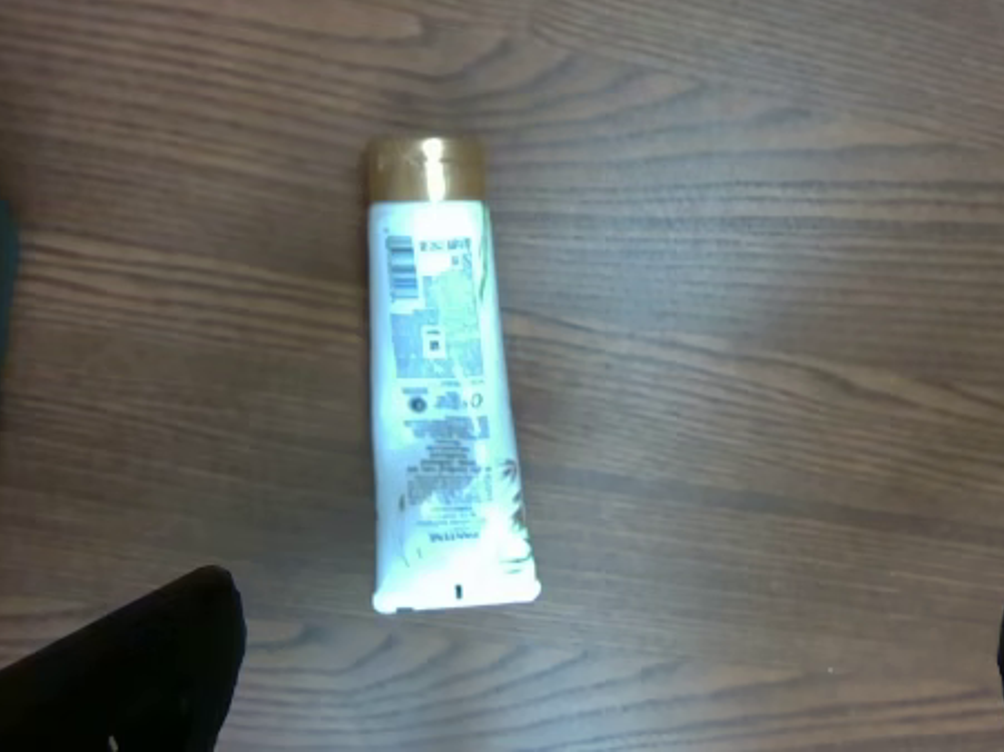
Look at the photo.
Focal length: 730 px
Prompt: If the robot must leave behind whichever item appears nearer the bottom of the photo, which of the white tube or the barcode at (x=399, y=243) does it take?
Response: The barcode

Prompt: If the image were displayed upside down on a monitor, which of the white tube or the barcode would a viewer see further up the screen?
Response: The white tube

